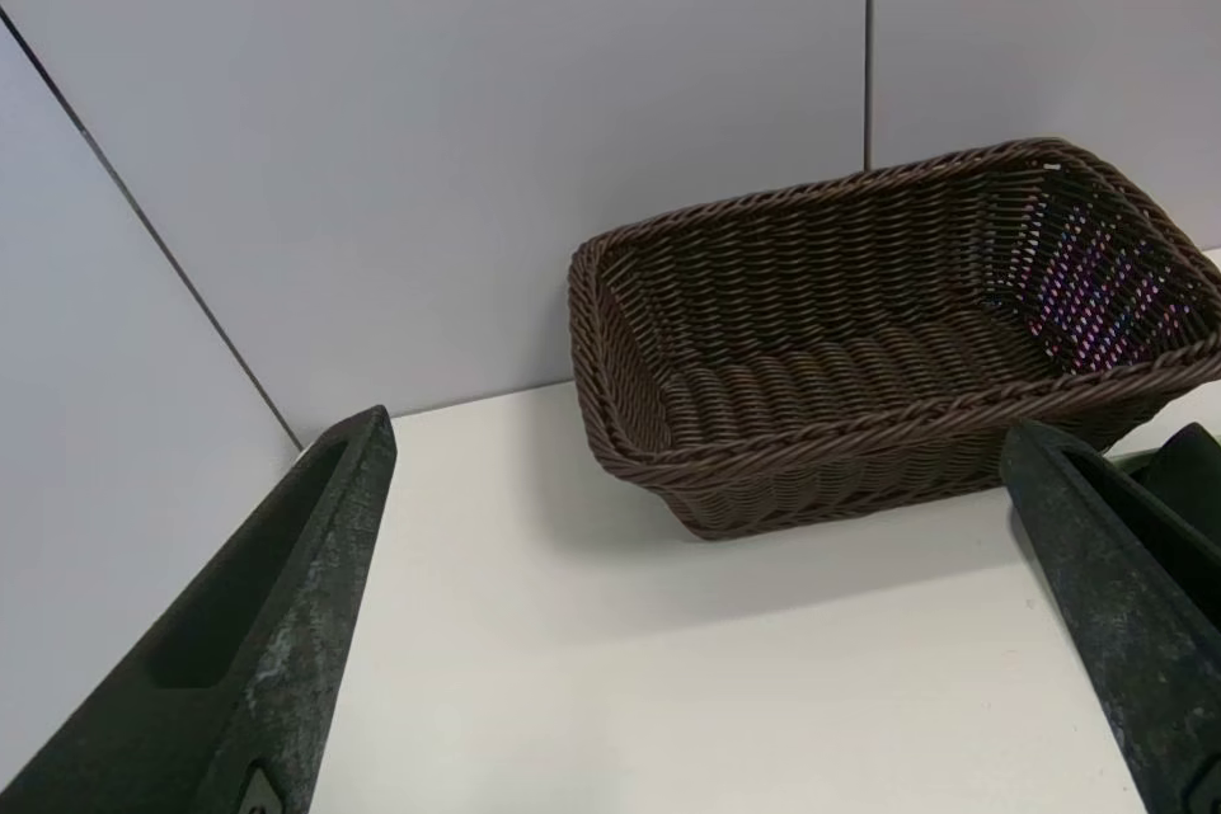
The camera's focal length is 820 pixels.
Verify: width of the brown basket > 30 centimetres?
nope
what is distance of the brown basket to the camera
about 51.9 centimetres
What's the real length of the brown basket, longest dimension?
about 29.7 centimetres
